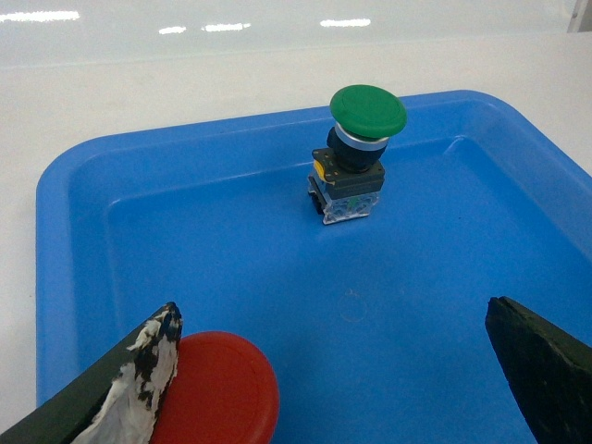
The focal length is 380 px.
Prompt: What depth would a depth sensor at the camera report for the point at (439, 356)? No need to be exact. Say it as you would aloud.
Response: Nineteen centimetres.

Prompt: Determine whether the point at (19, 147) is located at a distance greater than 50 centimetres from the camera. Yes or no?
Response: No.

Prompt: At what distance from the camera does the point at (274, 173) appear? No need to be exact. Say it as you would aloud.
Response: Twenty-five centimetres.

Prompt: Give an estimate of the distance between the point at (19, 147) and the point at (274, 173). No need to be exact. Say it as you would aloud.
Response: Sixteen centimetres.

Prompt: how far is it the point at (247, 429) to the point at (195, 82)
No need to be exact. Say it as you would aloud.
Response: Twenty-nine centimetres.

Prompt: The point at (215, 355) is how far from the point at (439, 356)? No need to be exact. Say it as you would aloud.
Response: Thirteen centimetres.

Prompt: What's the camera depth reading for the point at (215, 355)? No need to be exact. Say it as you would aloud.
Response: Ten centimetres.

